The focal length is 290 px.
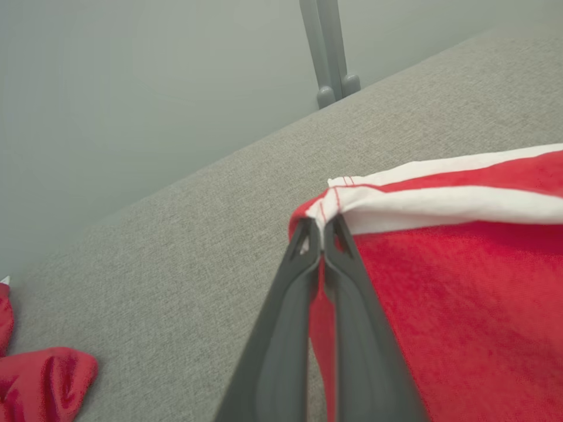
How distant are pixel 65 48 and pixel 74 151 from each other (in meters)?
0.162

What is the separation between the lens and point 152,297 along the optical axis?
20.0 cm

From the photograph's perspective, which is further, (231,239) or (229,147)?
(229,147)

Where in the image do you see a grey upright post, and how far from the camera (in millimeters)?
(329, 53), 544 millimeters

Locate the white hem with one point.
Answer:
(322, 213)

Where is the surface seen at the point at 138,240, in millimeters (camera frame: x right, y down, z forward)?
(-118, 24, 247)

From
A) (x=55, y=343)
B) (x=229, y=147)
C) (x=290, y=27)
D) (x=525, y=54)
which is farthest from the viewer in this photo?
(x=229, y=147)

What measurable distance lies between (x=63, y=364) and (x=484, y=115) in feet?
1.113

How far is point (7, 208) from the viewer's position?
0.515m

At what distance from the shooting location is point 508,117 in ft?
0.686

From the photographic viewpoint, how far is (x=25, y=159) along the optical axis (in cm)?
47.9

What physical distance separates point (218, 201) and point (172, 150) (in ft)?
1.186

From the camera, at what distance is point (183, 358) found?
0.544 feet

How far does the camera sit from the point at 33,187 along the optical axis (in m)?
0.510

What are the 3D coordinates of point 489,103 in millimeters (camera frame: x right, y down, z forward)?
(181, -94, 227)

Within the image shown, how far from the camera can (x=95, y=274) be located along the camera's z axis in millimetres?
235

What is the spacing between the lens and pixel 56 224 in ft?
1.853

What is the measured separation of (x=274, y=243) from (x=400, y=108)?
0.183 metres

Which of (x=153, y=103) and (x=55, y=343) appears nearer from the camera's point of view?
(x=55, y=343)
